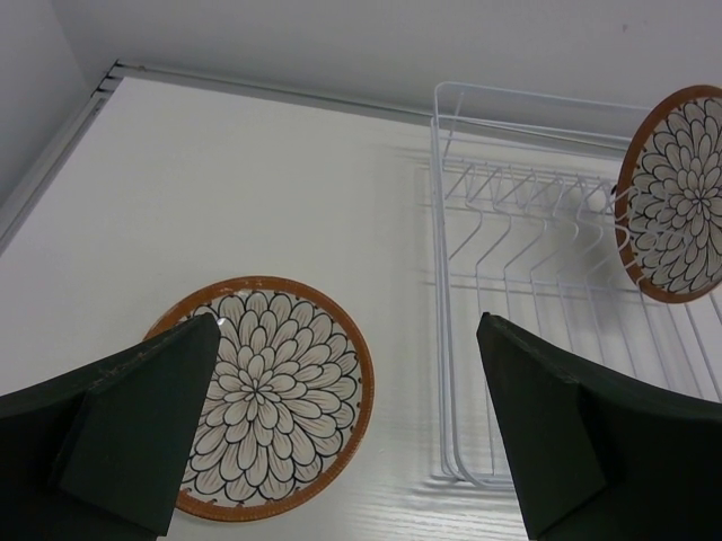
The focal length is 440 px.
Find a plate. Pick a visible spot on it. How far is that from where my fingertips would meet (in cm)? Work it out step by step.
Where the fingertips would meet: at (345, 325), depth ≈ 14.9 cm
Plate: at (287, 408), depth ≈ 38.5 cm
Ahead = object depth - fingertip depth = 38.5 - 14.9 = 23.6 cm
Right of the fingertips ≈ -6.2 cm
Down from the fingertips ≈ 10.2 cm
Total distance = √(ahead² + right² + down²) = √(23.6² + (-6.2)² + 10.2²) = 26.4 cm
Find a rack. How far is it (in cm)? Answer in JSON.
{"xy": [527, 253], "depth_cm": 51.7}
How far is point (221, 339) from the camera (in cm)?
41.2
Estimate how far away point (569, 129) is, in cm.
66.5
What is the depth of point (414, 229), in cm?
51.8
